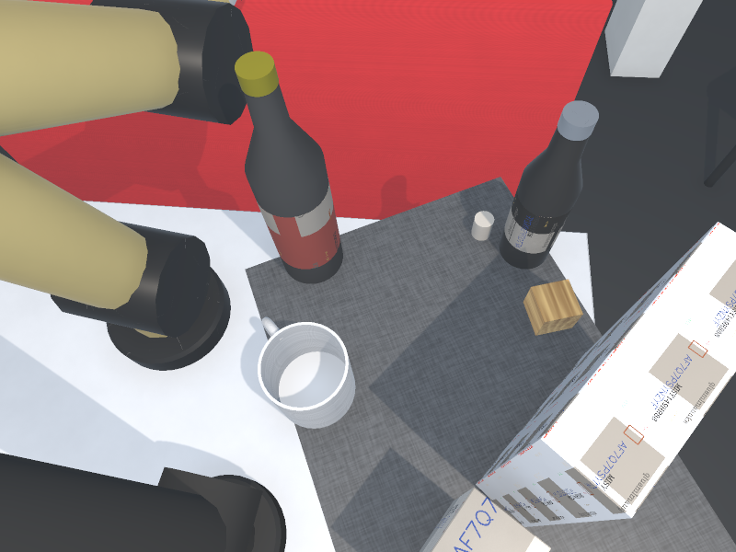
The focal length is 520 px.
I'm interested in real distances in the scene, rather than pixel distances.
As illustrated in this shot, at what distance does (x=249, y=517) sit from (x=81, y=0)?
73.0 cm

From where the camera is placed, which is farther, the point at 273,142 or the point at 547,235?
the point at 547,235

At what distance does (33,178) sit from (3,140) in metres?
0.886

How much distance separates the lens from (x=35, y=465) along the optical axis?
208 mm

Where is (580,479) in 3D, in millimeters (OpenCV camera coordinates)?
(116, 111, 286)

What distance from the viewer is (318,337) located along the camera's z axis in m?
0.556

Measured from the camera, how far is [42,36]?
32.1cm

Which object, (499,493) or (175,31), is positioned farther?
(499,493)

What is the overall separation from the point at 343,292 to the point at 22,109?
38.7 cm

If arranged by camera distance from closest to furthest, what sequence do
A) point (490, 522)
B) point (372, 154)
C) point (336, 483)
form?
point (490, 522) < point (336, 483) < point (372, 154)

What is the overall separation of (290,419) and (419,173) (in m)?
0.590

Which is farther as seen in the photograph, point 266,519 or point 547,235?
point 547,235

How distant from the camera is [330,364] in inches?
23.39

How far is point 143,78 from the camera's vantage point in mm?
404

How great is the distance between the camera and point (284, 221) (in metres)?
0.518

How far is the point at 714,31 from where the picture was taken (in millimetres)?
1810

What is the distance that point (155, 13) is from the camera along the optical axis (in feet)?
1.433

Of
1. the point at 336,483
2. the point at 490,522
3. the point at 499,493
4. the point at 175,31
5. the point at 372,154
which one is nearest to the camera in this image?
the point at 490,522

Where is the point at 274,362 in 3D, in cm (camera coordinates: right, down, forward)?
(-9.9, 9.1, 55.4)

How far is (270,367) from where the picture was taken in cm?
54.4

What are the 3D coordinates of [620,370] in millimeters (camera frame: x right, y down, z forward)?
(145, 54, 301)

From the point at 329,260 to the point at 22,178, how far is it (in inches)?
12.98

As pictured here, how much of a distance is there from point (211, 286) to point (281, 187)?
0.198 metres
